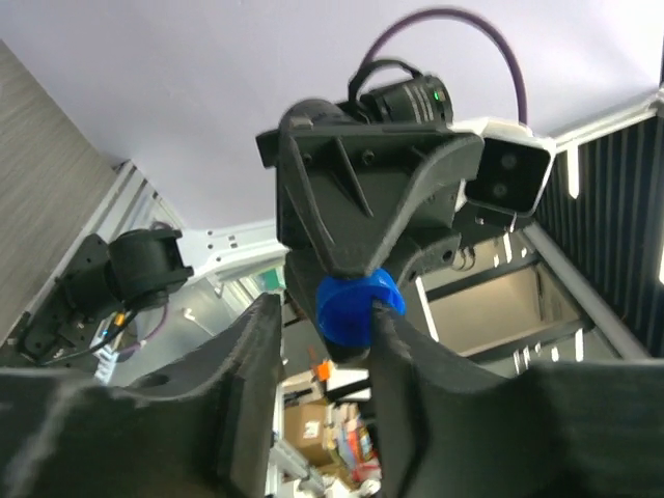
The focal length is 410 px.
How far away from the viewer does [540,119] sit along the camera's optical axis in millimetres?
774

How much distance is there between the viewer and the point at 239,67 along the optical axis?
2.096 ft

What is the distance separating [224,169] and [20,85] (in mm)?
318

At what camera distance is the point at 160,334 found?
2.041 ft

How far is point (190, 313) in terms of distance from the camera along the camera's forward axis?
0.72 m

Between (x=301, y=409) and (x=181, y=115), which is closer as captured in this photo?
(x=181, y=115)

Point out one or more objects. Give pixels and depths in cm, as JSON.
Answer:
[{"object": "cap", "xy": [358, 308], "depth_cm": 13.7}]

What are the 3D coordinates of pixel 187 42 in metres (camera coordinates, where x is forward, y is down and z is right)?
(0.602, -0.312, -0.217)

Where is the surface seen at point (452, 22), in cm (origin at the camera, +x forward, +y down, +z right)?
(63.5, -36.0, 18.9)

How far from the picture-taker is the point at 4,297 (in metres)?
0.41

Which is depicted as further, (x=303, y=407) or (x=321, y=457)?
(x=303, y=407)

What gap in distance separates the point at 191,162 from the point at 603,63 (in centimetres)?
75.8

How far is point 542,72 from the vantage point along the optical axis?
710mm

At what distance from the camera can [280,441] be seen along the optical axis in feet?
2.58

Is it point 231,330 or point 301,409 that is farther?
point 301,409

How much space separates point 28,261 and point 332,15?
52.3cm

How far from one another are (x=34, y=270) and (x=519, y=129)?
50.6 centimetres

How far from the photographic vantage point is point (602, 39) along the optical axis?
68.4 centimetres
